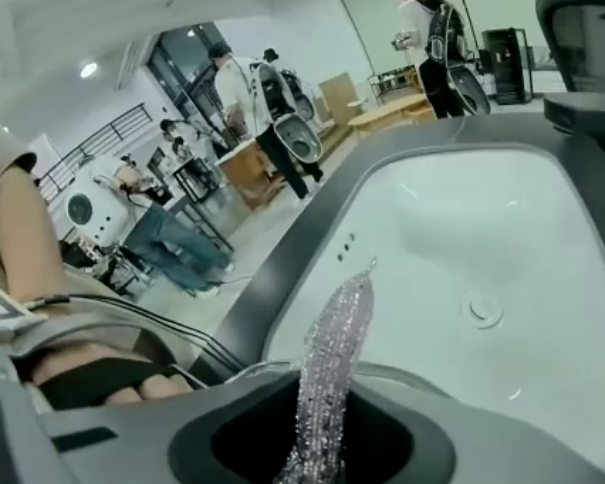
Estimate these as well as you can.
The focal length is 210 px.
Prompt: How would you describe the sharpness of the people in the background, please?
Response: Somewhat soft and blurry.

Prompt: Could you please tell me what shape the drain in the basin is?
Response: The drain is round.

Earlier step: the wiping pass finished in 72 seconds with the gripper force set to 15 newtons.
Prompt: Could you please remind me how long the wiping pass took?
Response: The wiping pass took 72 seconds.

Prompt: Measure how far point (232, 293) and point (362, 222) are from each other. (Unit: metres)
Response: 1.813 m

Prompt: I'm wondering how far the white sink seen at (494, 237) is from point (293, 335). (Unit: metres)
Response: 0.337 m

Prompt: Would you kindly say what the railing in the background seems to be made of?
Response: The railing seems to be made of dark metal.

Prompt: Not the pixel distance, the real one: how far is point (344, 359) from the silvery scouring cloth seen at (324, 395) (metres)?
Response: 0.017 m

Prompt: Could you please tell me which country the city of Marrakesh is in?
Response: Marrakesh is in Morocco.

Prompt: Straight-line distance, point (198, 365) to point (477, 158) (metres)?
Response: 0.505 m

